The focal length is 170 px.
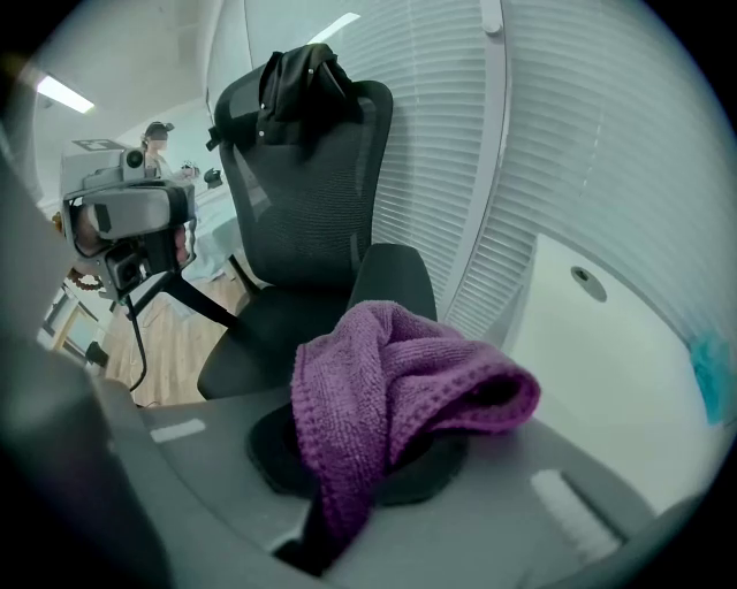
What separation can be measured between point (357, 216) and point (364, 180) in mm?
88

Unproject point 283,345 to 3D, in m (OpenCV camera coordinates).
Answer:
(-0.221, 0.156, 0.433)

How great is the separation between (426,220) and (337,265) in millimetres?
277

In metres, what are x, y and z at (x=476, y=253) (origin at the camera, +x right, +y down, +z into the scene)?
(0.266, -0.083, 0.372)

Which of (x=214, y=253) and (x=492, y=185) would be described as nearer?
(x=492, y=185)

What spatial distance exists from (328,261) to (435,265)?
0.32 metres

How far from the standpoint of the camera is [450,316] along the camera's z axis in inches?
21.03

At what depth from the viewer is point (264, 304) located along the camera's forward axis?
1.783 feet

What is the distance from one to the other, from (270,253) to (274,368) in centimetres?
33.9

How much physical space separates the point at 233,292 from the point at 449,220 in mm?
1688

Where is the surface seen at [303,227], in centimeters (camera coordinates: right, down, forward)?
(-16.8, -16.6, 44.1)

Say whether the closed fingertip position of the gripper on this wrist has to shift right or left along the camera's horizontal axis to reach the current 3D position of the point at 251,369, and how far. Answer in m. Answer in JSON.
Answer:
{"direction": "left", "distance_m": 0.290}

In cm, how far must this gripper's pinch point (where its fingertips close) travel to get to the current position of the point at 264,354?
42.4

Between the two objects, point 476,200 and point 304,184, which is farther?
point 304,184

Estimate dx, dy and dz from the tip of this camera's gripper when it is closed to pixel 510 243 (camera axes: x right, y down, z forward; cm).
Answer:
(31.7, -14.9, 19.5)

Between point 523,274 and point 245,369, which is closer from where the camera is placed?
point 523,274

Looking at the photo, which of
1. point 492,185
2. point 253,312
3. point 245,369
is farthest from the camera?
point 253,312

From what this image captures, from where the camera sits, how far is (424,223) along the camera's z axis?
44.8 cm

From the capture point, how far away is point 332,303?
0.53 m

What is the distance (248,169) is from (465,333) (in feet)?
2.67

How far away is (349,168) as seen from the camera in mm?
352

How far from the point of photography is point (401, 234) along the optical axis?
0.53 m

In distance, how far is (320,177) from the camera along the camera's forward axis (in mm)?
370

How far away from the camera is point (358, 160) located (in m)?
0.34

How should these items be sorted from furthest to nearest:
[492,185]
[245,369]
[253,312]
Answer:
[253,312] > [245,369] > [492,185]

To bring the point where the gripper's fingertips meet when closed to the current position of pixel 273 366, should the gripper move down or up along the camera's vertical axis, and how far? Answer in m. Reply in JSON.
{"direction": "down", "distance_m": 0.146}

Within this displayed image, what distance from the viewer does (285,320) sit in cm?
49.2
